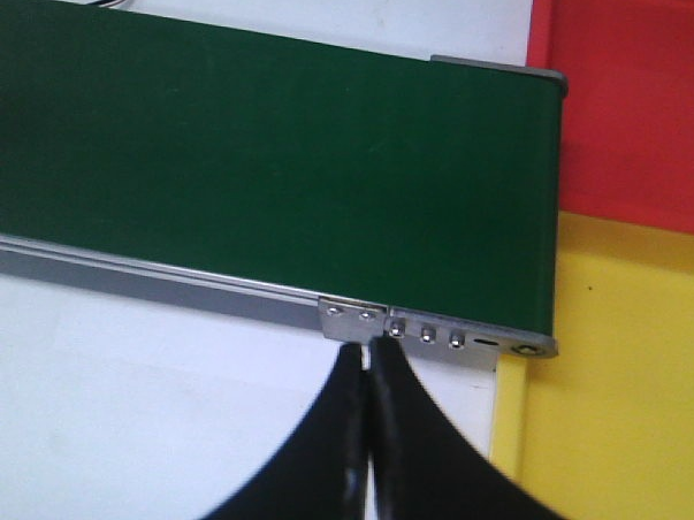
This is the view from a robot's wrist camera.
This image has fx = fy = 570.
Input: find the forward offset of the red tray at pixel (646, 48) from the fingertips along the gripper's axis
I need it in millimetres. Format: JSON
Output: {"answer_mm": 348}
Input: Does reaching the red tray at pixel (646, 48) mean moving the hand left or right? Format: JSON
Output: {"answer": "right"}
